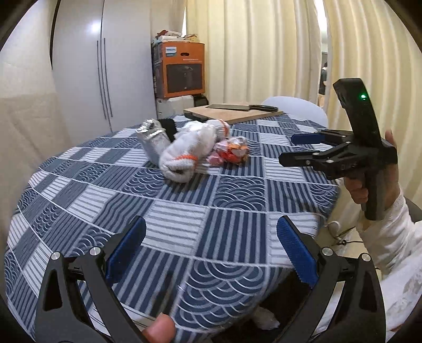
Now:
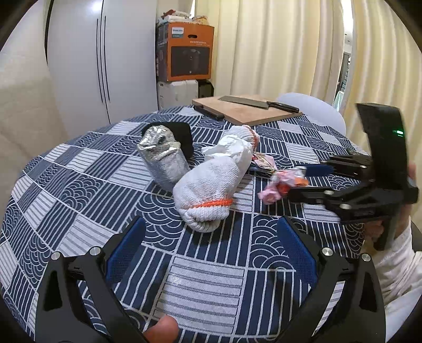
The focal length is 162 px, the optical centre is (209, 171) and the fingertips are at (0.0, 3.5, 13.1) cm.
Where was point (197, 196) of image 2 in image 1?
[171, 156]
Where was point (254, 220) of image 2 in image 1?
[220, 179]
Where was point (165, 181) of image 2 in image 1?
[154, 154]
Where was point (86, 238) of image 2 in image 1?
[94, 196]
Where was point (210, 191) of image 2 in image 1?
[179, 151]
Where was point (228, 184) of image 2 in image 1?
[192, 145]
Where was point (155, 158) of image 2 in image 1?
[147, 138]
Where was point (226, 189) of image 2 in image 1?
[190, 149]
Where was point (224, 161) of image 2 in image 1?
[190, 133]
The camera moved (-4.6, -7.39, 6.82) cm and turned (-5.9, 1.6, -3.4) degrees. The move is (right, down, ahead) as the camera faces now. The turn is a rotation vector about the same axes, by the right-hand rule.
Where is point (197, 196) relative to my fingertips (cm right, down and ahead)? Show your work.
Match in image 1: (171, 156)
Lens distortion: small
Without the rotation = (171, 156) rotated by (5.9, -1.6, 3.4) degrees = (167, 136)
Shift in y = 136 - 196 = -60 px
Pixels from centre = 136 - 171 = -35 px
Depth = (focal length * move down - pixels from centre * move ahead) / shift = (162 * (-7.39) - (-35) * 6.82) / (-60) = (-1197.18 - (-238.7)) / (-60) = -958.48 / (-60) = 16.0 cm
Right of the camera = (x - centre x) * depth / focal length = (197 - 209) * 16.0 / 162 = -1.2 cm
Down from the camera = (y - centre y) * depth / focal length = (196 - 171) * 16.0 / 162 = 2.5 cm
From the fingertips = (right, down, depth) - fingertips = (-1.2, 2.5, 16.0) - (0.0, 3.5, 13.1) = (-1.2, -1.0, 2.9) cm
Is that point where the fingertips would close? no
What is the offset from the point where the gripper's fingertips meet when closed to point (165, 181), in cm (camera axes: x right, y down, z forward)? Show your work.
Match in image 1: (154, 154)
Lens distortion: small
Without the rotation = (154, 154) rotated by (5.9, -1.6, 3.4) degrees = (150, 133)
Shift in y = 133 - 181 = -48 px
Pixels from centre = 133 - 171 = -38 px
Depth = (focal length * move down - pixels from centre * move ahead) / shift = (162 * (-7.39) - (-38) * 6.82) / (-48) = (-1197.18 - (-259.16)) / (-48) = -938.02 / (-48) = 19.5 cm
Right of the camera ~ -5.5 cm
Down from the camera ~ 1.2 cm
From the fingertips = (right, down, depth) - fingertips = (-5.5, 1.2, 19.5) - (0.0, 3.5, 13.1) = (-5.5, -2.3, 6.4) cm
Is that point where the fingertips would close? no
